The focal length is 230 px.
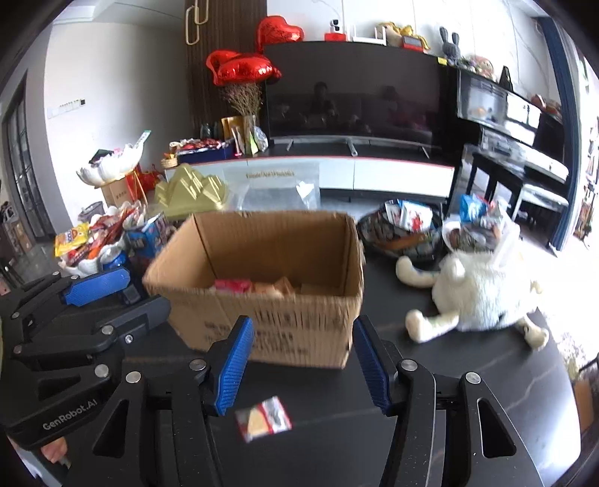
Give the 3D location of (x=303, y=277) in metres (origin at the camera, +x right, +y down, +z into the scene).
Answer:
(0.001, 0.032, 0.375)

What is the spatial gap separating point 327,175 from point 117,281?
4.302 feet

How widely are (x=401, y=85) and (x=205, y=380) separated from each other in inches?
67.80

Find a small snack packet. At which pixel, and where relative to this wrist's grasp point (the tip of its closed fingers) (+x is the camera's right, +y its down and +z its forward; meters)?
(264, 414), offset (-0.048, 0.152, 0.100)

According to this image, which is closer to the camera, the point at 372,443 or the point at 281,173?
the point at 372,443

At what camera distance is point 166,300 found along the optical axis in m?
0.120

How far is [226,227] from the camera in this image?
32.9 centimetres

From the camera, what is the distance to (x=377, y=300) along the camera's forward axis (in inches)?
14.76

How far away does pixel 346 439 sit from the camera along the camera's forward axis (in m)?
0.206

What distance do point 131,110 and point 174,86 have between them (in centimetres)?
102.1

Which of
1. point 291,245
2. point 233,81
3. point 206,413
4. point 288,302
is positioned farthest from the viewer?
point 233,81

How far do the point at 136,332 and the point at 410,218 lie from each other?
46.6 centimetres

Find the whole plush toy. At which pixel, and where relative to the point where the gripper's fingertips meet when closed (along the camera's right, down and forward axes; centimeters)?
(479, 292), offset (25.7, 1.4, 13.3)

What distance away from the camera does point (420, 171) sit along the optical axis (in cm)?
120.9

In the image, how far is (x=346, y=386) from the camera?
26.3 cm

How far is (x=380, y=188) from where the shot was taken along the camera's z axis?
132.6 centimetres

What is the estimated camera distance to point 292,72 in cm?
113.6

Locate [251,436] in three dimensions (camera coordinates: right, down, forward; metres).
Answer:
(-0.061, 0.212, 0.209)

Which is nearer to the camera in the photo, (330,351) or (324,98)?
(330,351)
